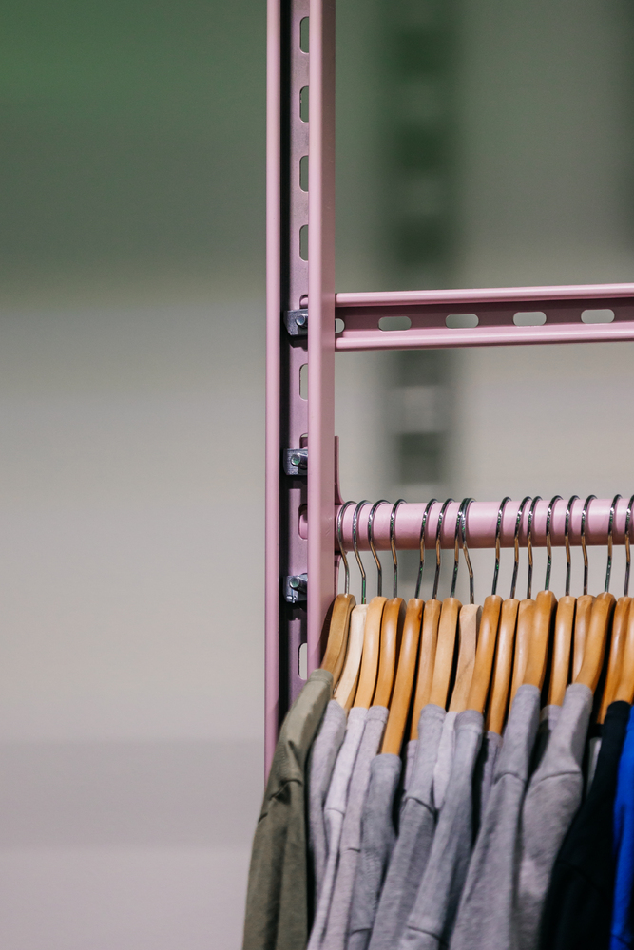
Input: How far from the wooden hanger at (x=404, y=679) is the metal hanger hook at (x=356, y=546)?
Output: 0.114 m
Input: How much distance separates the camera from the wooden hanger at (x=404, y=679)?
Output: 0.879 m
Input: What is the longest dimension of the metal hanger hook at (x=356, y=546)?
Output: 0.082 m
